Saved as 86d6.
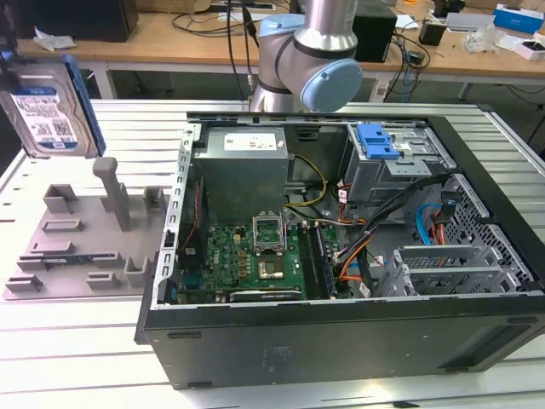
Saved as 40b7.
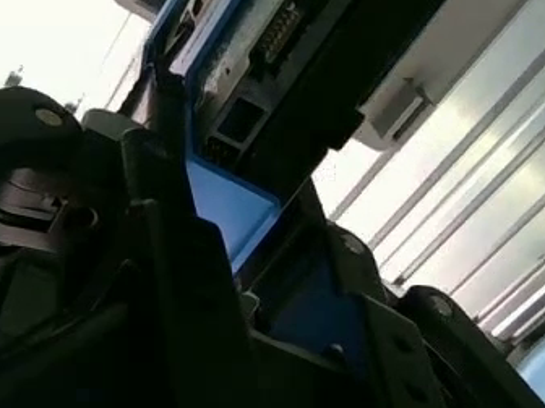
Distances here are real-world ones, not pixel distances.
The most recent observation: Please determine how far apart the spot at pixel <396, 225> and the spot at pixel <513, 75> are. Around 129 millimetres
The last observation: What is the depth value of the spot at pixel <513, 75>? Around 431 millimetres
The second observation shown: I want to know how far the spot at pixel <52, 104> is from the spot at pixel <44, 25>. Around 301 millimetres
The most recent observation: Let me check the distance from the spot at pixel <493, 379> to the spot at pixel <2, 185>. Around 86 millimetres
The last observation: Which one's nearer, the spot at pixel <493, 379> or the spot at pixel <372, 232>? The spot at pixel <493, 379>
